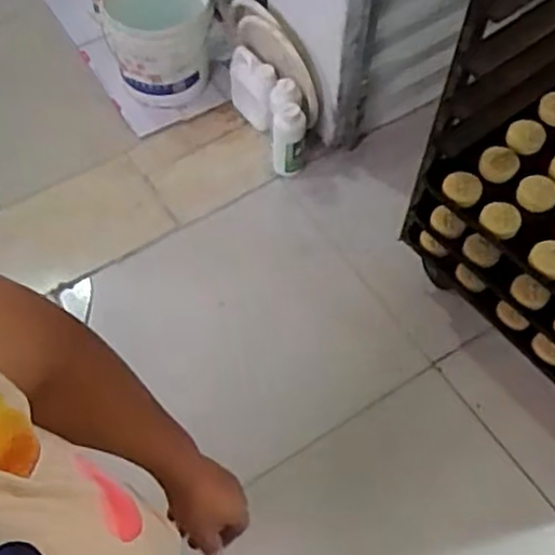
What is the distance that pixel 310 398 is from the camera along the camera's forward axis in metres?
1.621

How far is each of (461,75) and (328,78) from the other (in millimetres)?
557

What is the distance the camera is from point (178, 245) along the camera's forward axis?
1780 mm

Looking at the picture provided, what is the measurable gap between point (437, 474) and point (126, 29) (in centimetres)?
120.9

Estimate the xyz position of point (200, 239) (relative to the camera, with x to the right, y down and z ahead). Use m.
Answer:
(-0.180, -0.089, 1.765)

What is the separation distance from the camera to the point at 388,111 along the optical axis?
1.873 metres

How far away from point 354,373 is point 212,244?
1.465 ft

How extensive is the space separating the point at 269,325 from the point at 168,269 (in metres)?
0.278

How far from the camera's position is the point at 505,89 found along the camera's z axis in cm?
129.1

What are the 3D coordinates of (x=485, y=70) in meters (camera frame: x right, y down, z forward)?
(0.330, -0.328, 1.218)

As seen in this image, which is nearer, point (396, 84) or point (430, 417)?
point (430, 417)

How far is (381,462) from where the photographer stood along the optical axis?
1.538 m

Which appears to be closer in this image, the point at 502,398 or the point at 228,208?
the point at 502,398

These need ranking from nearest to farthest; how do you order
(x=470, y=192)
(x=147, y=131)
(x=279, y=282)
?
1. (x=470, y=192)
2. (x=279, y=282)
3. (x=147, y=131)

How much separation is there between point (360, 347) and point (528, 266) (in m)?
0.465

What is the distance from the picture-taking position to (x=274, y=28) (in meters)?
1.675

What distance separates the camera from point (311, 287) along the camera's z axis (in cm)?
171.6

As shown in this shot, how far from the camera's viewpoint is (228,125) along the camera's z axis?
1875mm

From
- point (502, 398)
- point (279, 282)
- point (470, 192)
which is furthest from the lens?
point (279, 282)

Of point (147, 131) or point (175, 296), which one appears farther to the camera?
point (147, 131)

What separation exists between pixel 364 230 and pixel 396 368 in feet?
1.041

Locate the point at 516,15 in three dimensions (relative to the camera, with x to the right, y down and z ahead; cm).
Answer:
(35.0, -38.3, 112.4)

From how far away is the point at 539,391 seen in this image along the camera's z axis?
1528 mm
